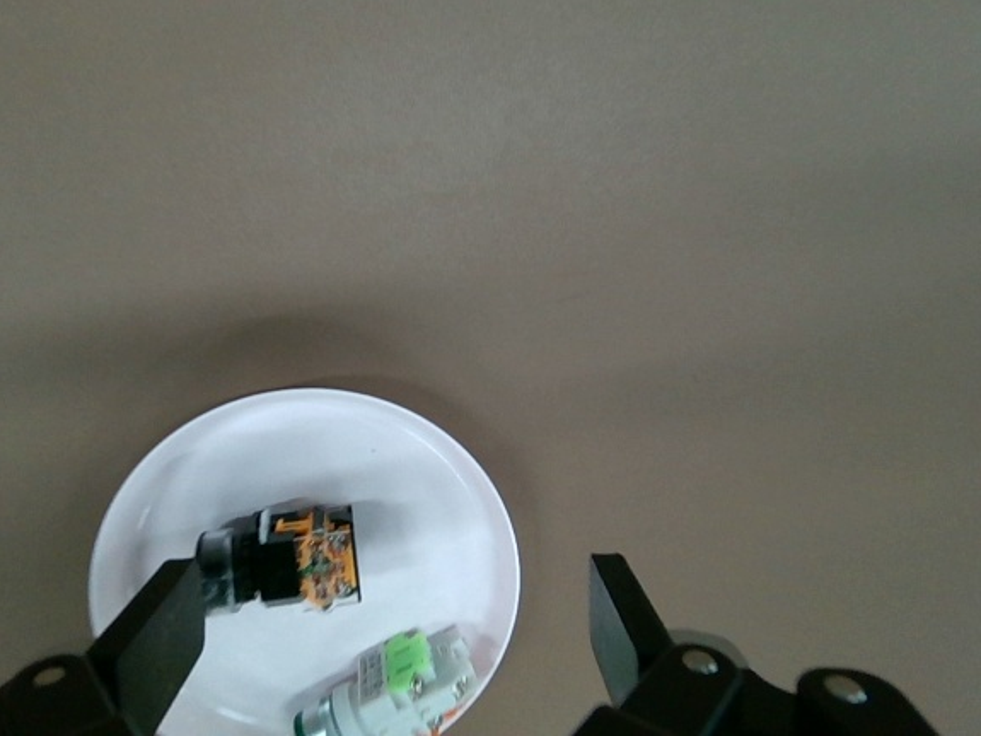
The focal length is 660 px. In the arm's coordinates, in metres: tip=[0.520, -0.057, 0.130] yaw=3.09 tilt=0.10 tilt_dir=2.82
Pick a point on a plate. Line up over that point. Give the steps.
Plate: at (437, 549)
Where the gripper would land: (383, 422)
Gap right in the picture ≈ 0.024 m
Gap up in the picture ≈ -0.063 m
Picture right, in the arm's axes = (cos(yaw), sin(yaw)) = (cos(3.09), sin(3.09)) = (-0.999, 0.052)
Picture up, in the arm's axes = (-sin(yaw), cos(yaw)) = (-0.052, -0.999)
Move = gap right × picture right + gap up × picture up = 0.024 × (-0.999, 0.052) + (-0.063) × (-0.052, -0.999) = (-0.021, 0.064) m
Goal = tip + move = (0.520, -0.057) + (-0.021, 0.064) = (0.499, 0.007) m
Length of the move = √((-0.021)² + 0.064²) = 0.067 m
Lined up before the move (within 0.02 m)? 0.067 ≥ 0.02, so no
